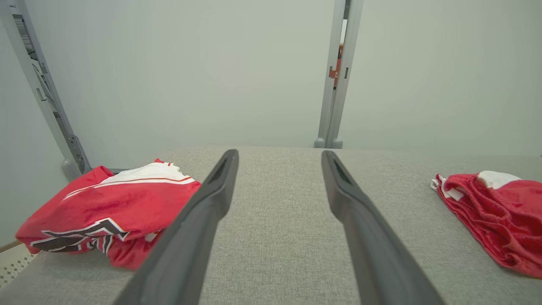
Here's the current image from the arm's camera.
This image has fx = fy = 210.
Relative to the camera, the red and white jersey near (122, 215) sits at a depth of 19 centimetres.
